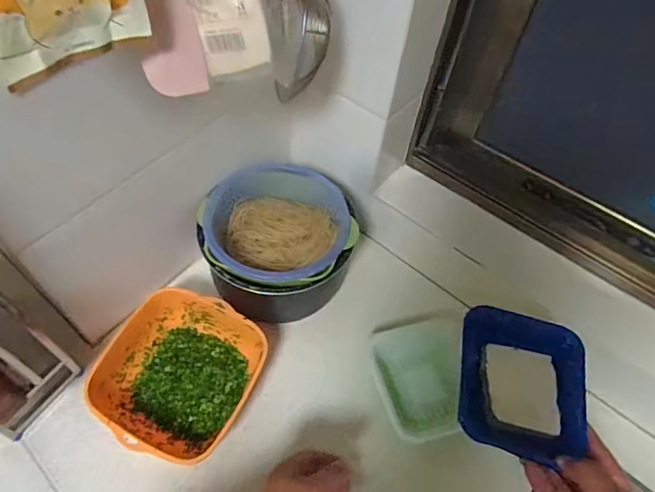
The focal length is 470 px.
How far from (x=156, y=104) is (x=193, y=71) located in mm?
238

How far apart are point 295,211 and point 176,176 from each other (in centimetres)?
18.7

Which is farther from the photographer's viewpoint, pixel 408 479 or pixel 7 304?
pixel 408 479

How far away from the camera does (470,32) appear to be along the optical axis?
677mm

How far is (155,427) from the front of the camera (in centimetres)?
64.6

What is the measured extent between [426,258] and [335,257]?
0.224 m

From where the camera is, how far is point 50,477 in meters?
0.613

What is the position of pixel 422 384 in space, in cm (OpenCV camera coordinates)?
(13.4, 19.7, 71.4)

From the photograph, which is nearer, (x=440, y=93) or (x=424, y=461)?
(x=424, y=461)

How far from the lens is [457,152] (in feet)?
2.677

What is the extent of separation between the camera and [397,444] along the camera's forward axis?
65.8 cm

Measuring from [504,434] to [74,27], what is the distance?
1.699 ft

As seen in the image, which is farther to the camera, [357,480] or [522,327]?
[357,480]

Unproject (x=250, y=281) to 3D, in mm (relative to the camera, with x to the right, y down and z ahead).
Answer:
(-107, 48, 643)

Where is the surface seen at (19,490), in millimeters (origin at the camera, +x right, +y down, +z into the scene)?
(-406, 322, 603)

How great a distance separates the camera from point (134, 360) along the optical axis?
26.78 inches

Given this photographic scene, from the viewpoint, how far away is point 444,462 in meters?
0.647

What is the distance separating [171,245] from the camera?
0.742 metres

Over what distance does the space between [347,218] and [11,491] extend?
583mm

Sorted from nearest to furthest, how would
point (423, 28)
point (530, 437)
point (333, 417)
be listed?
point (530, 437) < point (423, 28) < point (333, 417)

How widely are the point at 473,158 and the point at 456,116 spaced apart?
0.251ft

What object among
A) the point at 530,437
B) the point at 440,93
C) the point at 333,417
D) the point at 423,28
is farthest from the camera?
the point at 440,93

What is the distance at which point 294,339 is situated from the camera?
73.1cm
